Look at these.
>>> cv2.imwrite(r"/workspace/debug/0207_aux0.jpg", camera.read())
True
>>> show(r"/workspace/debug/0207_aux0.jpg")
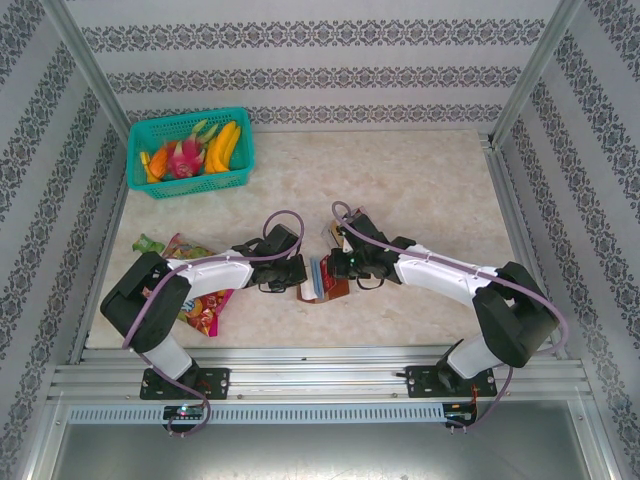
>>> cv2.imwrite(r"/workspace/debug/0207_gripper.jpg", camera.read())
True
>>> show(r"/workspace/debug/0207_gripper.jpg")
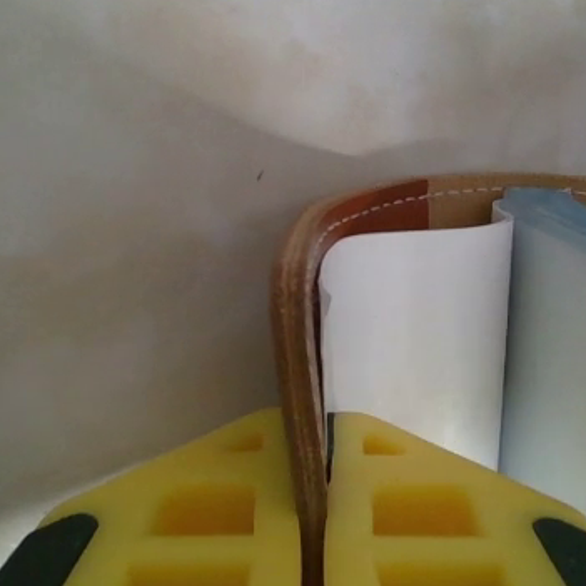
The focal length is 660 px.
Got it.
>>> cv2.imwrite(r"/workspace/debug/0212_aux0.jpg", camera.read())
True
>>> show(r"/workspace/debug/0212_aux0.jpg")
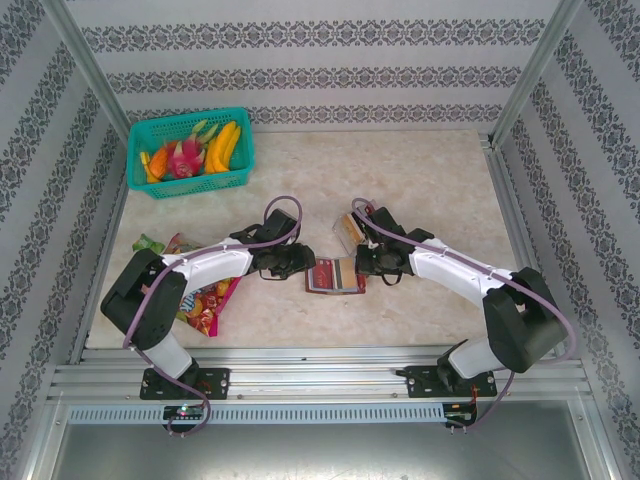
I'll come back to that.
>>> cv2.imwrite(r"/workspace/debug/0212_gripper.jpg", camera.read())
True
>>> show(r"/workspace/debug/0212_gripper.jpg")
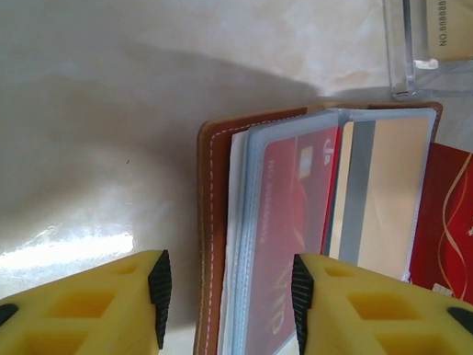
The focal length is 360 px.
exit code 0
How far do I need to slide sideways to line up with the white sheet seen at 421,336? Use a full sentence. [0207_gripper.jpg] Laterally, the white sheet seen at 421,336 lies away from the gripper tips by 18 mm right.
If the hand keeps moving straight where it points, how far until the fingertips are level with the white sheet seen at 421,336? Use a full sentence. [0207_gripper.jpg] The axial distance from the jaws to the white sheet seen at 421,336 is 21 mm.
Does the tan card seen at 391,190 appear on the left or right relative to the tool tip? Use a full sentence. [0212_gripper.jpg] The lateral correction needed for the tan card seen at 391,190 is to the right.
